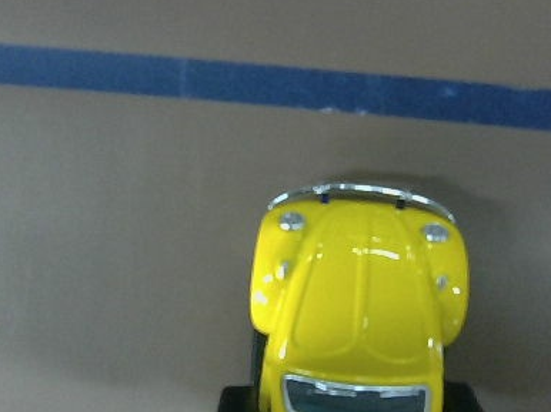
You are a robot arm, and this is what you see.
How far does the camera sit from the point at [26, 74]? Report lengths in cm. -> I'd estimate 16.7 cm.
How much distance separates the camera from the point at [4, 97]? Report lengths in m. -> Around 0.168 m.
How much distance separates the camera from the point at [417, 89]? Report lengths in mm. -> About 159 mm from the camera.
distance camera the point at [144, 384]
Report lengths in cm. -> 17.5 cm, roughly.
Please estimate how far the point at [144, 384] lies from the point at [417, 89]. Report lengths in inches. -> 4.1 in or so.
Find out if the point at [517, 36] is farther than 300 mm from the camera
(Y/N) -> N
